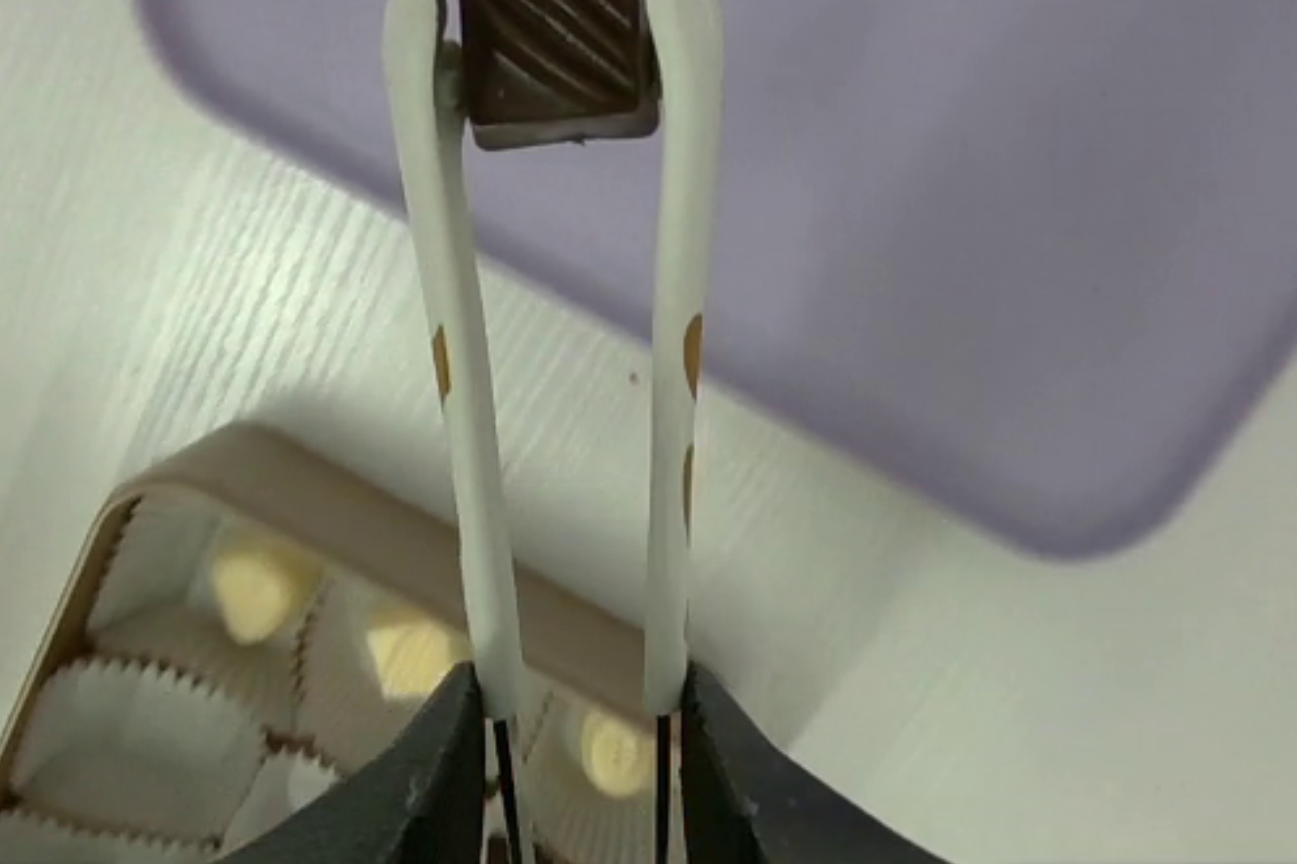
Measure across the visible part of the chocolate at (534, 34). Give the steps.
Physical size ≈ 2.3 cm
Edges: (463, 38), (648, 29)
Size in the image = √((648 − 463)² + (38 − 29)²) = 185 px
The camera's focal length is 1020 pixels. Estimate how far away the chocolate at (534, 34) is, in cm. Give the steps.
Depth = focal length × physical size / size in the image = 1020 × 2.3 / 185 = 12.7 cm
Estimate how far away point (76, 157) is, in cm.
26.8
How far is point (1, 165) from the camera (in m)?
0.27
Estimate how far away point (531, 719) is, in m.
0.29
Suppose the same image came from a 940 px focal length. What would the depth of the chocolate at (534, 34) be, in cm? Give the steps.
Depth = focal length × physical size / size in the image = 940 × 2.3 / 185 = 11.7 cm
